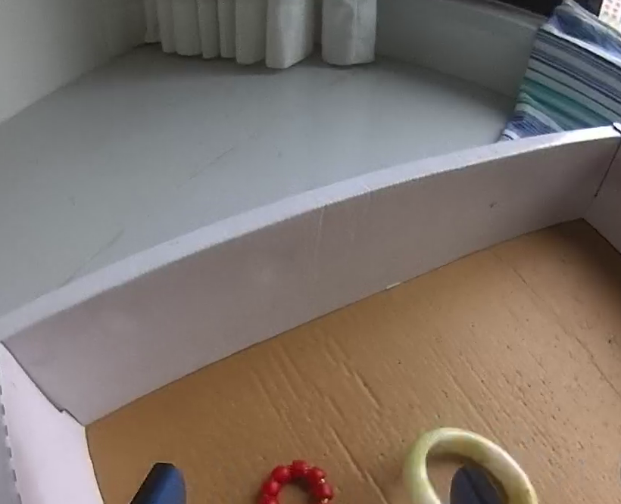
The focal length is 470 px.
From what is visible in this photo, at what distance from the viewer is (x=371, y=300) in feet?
1.011

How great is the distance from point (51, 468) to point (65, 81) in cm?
66.0

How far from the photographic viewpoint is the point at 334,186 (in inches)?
9.43

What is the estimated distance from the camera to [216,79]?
0.594 metres

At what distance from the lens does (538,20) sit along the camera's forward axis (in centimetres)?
53.0

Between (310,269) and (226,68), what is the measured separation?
0.470 meters

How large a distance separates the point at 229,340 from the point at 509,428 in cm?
17.2

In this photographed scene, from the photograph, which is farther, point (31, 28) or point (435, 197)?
point (31, 28)

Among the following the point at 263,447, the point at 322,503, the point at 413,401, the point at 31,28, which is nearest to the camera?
the point at 322,503

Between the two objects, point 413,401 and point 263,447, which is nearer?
point 263,447

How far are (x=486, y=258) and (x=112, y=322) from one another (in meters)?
0.266

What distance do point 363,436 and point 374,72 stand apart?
51.6 cm

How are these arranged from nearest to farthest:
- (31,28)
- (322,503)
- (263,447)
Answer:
(322,503), (263,447), (31,28)

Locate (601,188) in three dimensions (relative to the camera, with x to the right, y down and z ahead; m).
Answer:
(0.259, -0.071, 0.363)

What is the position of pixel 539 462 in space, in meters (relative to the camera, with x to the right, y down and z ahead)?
(0.133, 0.115, 0.224)

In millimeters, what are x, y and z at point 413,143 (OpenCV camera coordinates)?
(106, -117, 477)

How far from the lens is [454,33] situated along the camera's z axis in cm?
57.2

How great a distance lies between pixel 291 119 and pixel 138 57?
1.181 ft

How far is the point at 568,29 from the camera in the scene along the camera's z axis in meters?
0.493

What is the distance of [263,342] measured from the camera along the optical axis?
282 millimetres

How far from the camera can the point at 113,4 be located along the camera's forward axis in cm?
63.7

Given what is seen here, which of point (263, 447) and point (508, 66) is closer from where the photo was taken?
point (263, 447)

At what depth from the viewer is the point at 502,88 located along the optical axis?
1.888 feet
